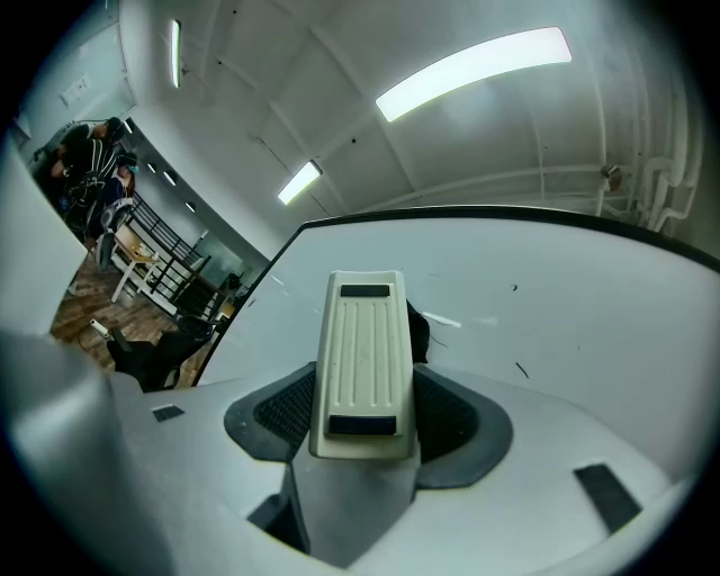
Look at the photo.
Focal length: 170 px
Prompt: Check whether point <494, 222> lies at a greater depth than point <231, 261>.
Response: No

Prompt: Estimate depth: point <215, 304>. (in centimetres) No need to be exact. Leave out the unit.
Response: 316

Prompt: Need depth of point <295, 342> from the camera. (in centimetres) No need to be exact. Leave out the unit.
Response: 19

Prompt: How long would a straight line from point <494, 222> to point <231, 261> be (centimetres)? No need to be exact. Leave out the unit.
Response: 574

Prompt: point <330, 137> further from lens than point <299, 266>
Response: Yes

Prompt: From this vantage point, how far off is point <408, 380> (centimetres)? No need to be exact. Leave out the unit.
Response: 8

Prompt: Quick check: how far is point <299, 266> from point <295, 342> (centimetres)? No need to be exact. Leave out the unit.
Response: 15

